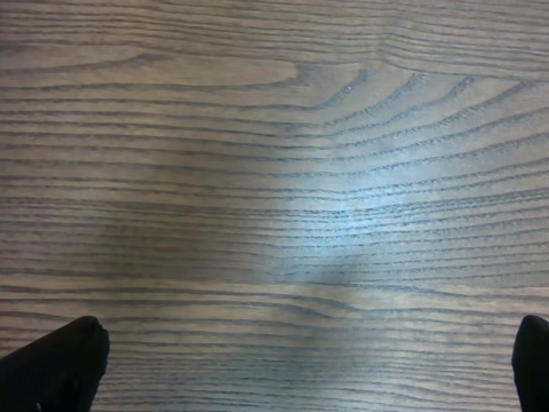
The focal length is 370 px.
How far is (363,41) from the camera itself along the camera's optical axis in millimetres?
208

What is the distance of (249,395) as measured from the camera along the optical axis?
19.8 centimetres

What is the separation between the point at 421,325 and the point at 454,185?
0.263 ft

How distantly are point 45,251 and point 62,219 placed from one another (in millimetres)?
19

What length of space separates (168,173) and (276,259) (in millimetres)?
74

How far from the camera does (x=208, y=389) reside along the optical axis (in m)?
0.20

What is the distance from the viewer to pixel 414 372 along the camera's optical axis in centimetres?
19.8

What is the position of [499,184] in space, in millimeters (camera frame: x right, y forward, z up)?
(129, 203, 12)

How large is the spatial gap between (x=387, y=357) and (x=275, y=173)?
0.387ft

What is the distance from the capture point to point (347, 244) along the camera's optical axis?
202 millimetres

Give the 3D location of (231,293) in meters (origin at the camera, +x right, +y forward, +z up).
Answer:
(-0.023, 0.201, -0.047)

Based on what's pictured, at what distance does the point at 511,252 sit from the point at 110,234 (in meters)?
0.22

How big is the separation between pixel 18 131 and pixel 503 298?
28.1cm

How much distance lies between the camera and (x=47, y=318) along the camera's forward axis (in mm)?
201

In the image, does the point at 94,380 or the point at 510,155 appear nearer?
the point at 94,380

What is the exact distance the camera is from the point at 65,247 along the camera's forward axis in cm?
20.3

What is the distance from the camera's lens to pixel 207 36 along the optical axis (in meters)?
0.21

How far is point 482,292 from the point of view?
200 mm

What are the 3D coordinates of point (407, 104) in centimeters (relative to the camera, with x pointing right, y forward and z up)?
(7.6, 20.6, 5.8)

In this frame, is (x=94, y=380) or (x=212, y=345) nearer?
(x=94, y=380)

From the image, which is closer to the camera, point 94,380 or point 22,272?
point 94,380
